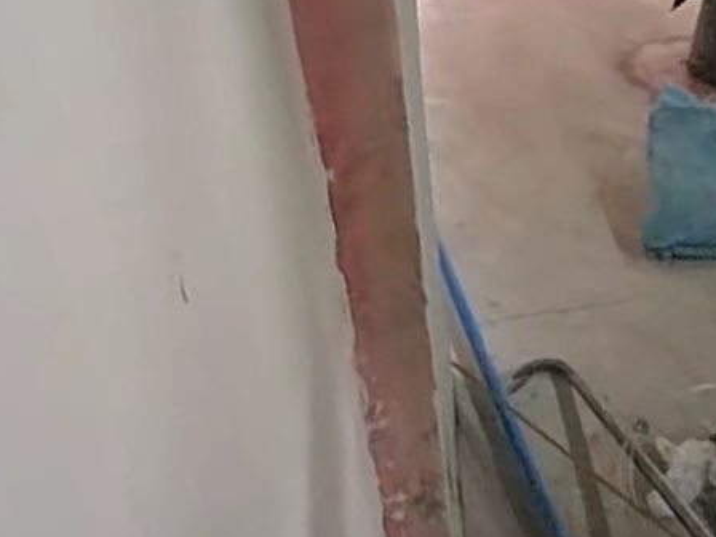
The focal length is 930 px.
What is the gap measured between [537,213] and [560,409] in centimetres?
36.9

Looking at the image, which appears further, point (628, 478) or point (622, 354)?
point (622, 354)

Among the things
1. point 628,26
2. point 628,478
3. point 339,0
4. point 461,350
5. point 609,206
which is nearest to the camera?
point 339,0

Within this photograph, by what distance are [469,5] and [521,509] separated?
1237 millimetres

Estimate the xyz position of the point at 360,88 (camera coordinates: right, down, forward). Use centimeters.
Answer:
(0.2, -8.2, 43.5)

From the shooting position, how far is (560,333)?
1.224m

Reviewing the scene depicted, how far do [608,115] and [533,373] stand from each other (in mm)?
658

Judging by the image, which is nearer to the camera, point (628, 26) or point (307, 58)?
point (307, 58)

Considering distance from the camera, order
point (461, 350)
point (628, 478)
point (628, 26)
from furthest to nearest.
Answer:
1. point (628, 26)
2. point (461, 350)
3. point (628, 478)

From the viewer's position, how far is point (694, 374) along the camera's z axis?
3.732ft

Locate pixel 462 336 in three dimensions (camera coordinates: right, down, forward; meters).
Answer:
(0.140, 0.091, 1.243)

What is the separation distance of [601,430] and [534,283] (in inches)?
12.89

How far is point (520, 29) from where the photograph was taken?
72.24 inches

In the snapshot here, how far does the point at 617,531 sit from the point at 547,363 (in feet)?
0.757

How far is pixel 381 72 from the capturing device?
16.95 inches

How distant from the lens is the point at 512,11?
1.874m

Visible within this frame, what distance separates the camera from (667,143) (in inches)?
53.68

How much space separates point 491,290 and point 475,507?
1.347 feet

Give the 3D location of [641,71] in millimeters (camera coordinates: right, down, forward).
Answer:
(531, -374, 1700)

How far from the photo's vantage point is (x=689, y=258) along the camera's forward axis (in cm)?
130.5

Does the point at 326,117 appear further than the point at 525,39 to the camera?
No

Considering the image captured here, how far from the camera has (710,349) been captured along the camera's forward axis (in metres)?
1.161

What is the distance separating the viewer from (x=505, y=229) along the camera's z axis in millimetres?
1401
